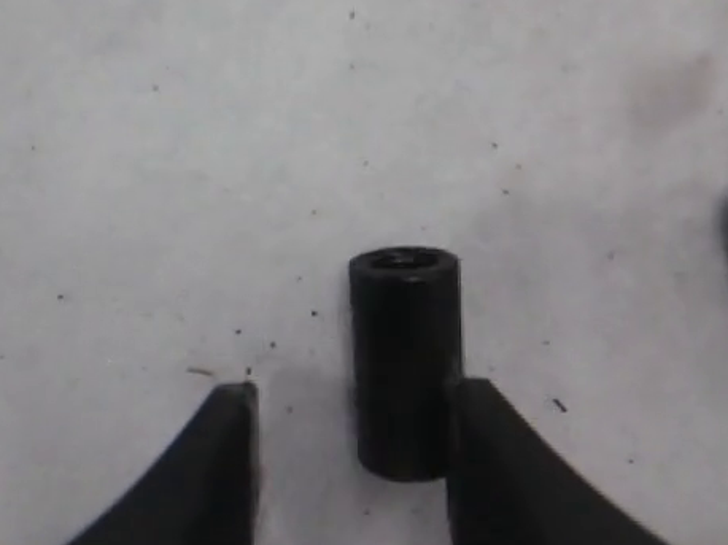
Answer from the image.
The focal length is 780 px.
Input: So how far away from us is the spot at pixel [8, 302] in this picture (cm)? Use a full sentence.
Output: From where the picture was taken, the spot at pixel [8, 302] is about 13.5 centimeters away.
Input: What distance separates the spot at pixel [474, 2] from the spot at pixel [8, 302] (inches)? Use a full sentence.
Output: Measured in 3D, the distance from the spot at pixel [474, 2] to the spot at pixel [8, 302] is 3.7 inches.
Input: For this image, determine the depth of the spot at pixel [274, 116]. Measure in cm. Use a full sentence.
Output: Measured from the camera, the spot at pixel [274, 116] is 13.0 centimeters away.
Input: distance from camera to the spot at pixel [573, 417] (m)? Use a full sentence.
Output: The camera is separated from the spot at pixel [573, 417] by 0.142 meters.
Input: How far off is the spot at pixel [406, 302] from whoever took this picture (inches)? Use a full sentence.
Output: The z-distance from the camera to the spot at pixel [406, 302] is 4.6 inches.
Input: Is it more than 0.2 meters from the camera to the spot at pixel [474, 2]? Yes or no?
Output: no
